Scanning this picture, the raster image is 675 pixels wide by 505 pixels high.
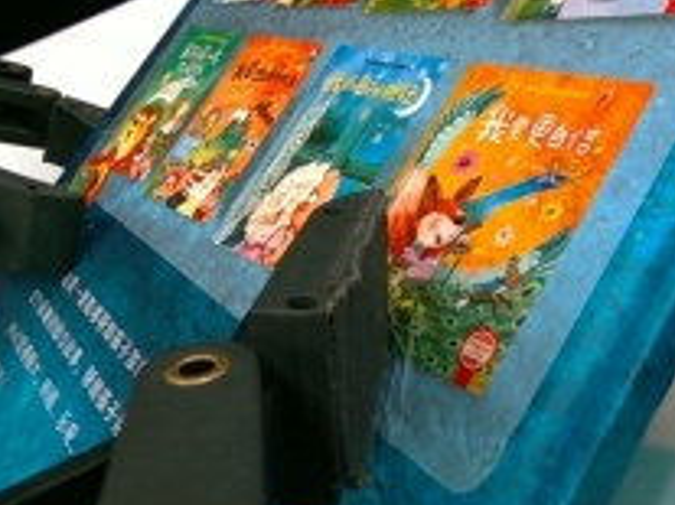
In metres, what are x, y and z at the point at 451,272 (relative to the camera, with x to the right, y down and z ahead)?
(0.016, 0.003, 0.095)

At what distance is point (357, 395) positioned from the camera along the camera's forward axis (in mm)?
81

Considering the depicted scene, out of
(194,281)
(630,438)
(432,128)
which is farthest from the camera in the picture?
(194,281)

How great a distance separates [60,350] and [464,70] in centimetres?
12.2

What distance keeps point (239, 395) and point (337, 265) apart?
0.021m

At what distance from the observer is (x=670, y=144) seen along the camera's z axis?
0.080 metres

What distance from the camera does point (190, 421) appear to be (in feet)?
0.211

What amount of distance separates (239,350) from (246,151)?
0.109 meters

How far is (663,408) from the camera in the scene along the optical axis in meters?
0.148

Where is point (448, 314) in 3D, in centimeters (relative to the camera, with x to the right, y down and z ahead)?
(1.5, 0.8, 9.2)

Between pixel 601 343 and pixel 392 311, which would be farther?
pixel 392 311

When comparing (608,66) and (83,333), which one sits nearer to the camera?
(608,66)

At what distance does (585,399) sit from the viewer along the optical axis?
0.074 m

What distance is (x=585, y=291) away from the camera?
7.9 centimetres

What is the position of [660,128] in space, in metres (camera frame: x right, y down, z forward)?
(0.040, -0.015, 0.082)

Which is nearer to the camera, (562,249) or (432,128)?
(562,249)

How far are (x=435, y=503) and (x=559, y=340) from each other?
0.076 ft

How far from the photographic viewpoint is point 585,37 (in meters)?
0.101

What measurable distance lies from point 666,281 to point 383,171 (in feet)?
0.207

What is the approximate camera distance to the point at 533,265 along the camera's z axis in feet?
0.283

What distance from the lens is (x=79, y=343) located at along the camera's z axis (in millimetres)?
183

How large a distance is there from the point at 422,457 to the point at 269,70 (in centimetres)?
13.1

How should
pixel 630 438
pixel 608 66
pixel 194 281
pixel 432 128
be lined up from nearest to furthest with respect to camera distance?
pixel 630 438 → pixel 608 66 → pixel 432 128 → pixel 194 281
